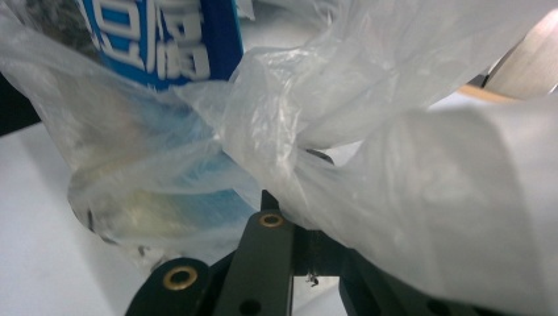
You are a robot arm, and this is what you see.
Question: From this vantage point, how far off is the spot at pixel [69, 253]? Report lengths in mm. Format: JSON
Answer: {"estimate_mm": 209}

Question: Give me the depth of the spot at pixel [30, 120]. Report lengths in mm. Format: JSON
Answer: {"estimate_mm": 333}

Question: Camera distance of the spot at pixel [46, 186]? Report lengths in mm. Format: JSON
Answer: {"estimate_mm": 260}

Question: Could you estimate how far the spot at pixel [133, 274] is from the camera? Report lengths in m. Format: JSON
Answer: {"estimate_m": 0.194}

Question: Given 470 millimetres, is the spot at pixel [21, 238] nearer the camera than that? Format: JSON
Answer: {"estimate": true}

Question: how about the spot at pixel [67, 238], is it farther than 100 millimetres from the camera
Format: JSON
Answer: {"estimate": true}

